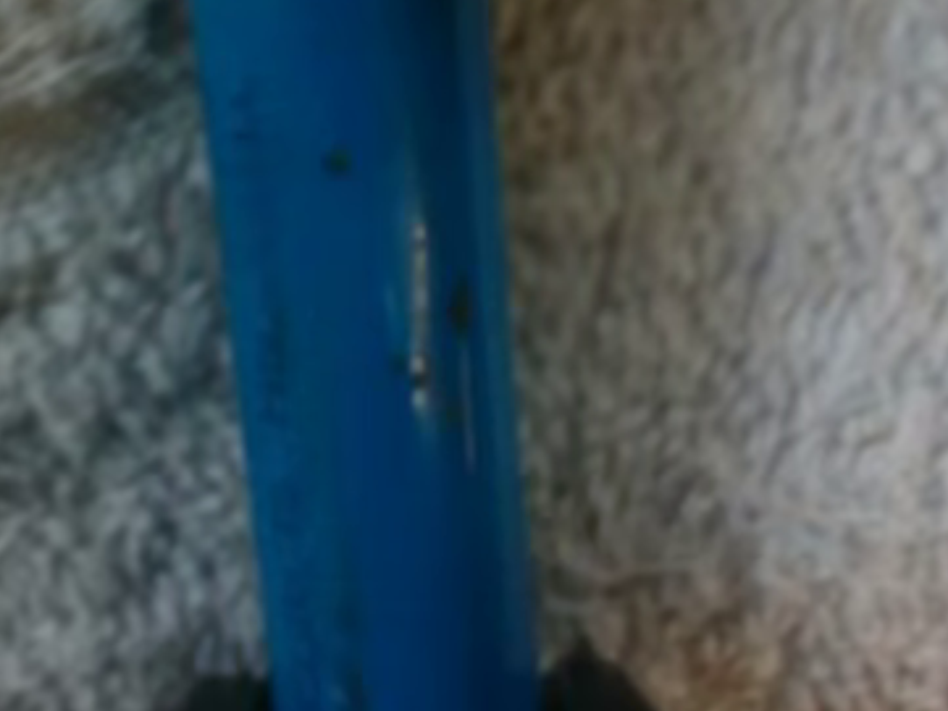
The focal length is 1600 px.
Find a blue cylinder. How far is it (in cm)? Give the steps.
Location: (340, 1)
Endpoints: (240, 406), (510, 383)
Span in the image = √((510 − 240)² + (406 − 383)²) = 271 px
Physical span ≈ 1.3 cm
Depth = focal length × physical span ÷ span in the image = 1600 × 1.3 ÷ 271 = 7.7 cm
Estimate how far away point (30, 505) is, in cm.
10.7
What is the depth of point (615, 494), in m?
0.110
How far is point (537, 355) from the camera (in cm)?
10.7
